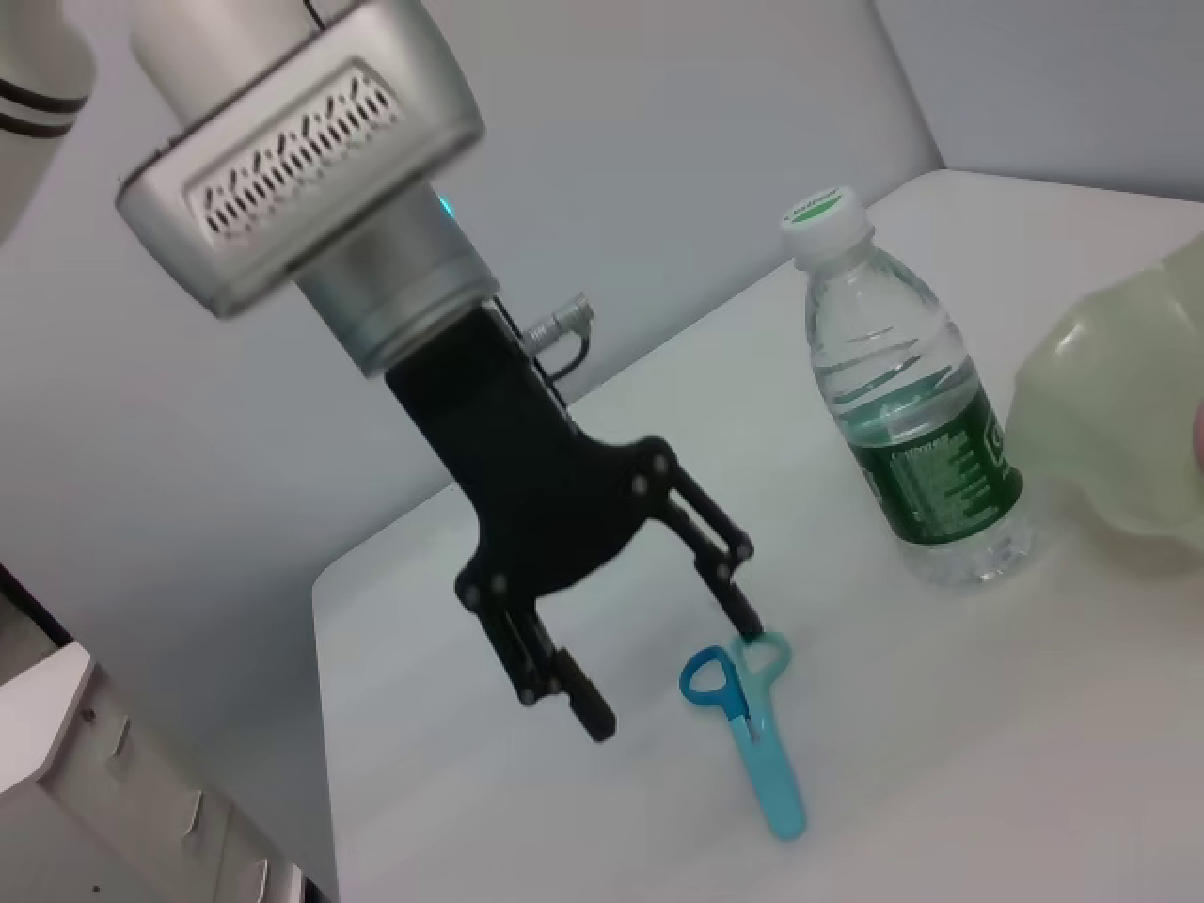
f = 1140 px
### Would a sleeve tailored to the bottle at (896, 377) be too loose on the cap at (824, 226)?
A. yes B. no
A

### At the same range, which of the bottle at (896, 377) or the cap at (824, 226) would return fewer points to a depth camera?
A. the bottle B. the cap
B

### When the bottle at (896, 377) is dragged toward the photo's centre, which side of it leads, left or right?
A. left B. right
A

